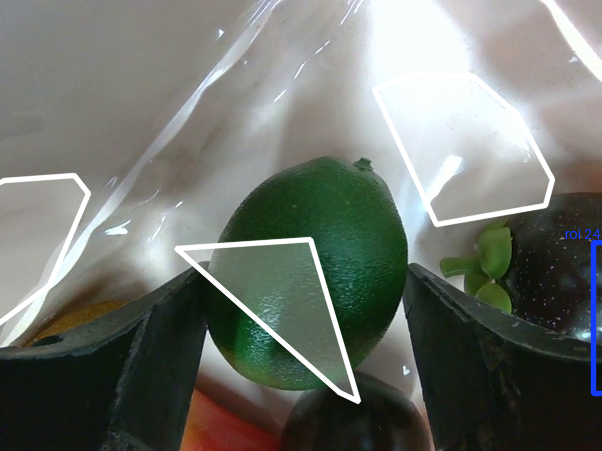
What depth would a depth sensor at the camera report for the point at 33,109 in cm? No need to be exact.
15
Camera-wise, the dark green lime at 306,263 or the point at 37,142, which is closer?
dark green lime at 306,263
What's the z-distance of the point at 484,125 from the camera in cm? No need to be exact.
15
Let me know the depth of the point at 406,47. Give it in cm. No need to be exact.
14
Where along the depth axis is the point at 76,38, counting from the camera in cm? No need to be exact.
14
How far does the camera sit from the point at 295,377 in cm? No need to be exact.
11
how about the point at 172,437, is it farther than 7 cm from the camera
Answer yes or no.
Yes
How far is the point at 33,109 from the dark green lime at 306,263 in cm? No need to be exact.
13
